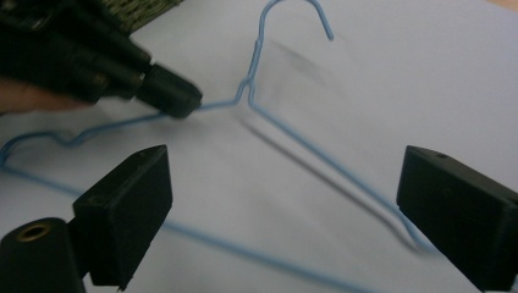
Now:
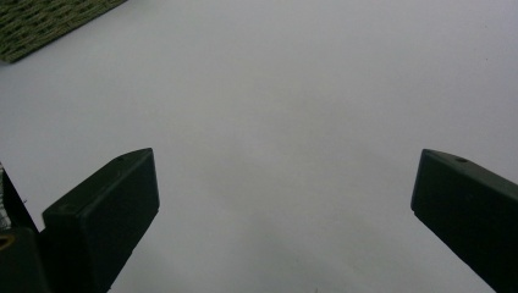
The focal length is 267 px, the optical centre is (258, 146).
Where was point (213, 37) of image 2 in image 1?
[237, 121]
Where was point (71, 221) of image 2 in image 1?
on the gripper
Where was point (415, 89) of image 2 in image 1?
out of view
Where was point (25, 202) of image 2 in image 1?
out of view
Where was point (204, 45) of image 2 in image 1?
[224, 135]
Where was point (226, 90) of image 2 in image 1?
[253, 231]
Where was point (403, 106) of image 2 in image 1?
out of view
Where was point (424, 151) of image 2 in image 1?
on the gripper
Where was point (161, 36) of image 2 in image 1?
hidden
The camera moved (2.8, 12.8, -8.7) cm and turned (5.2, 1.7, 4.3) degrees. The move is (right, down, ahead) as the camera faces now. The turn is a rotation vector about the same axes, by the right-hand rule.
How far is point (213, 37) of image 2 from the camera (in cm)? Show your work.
Match in image 1: (237, 121)
Lens distortion: small
With the camera's turn undone = (237, 121) rotated by (-5.2, -1.7, -4.3) degrees = (228, 147)
Parallax in y = 147 − 37 = 110 px
Pixels from centre = 147 − 146 = 1 px
Depth = (focal length × move down − pixels from centre × move ahead) / parallax = (267 × 12.8 − 1 × (-8.7)) / 110 = (3417.6 − (-8.7)) / 110 = 3426.3 / 110 = 31.1 cm
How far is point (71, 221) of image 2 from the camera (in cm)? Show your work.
Match in image 1: it moves with the camera, so can't triangulate
Depth by eye ≈ 5.7 cm
